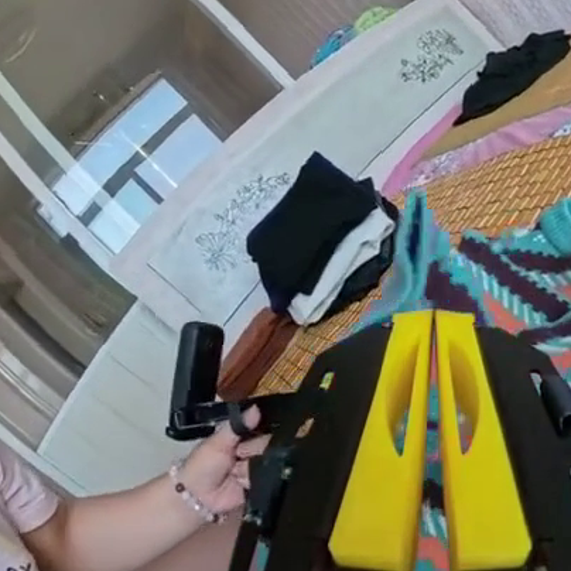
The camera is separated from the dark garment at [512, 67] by 1.24 metres.
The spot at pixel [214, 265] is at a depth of 1.47 metres.
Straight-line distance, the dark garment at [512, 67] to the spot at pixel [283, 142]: 0.95 metres.
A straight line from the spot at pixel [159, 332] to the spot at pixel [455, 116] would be 1.50 metres long.
